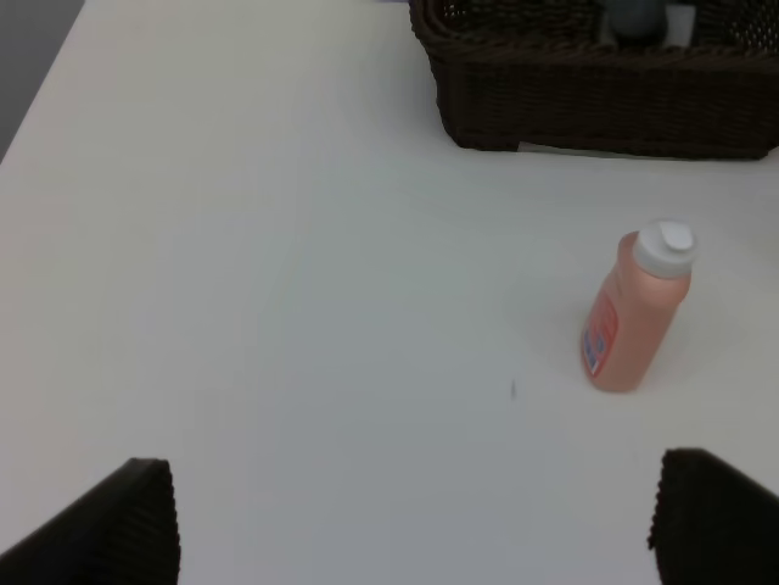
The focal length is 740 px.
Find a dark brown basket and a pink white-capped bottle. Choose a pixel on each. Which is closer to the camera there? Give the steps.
Dark brown basket: pixel (584, 102), depth ~ 48.0 cm
Pink white-capped bottle: pixel (635, 311), depth ~ 35.1 cm
Depths: 35.1 < 48.0
Closer to the camera: pink white-capped bottle
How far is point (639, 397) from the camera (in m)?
0.41
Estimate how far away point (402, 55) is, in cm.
60.4
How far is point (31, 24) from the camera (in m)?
0.68
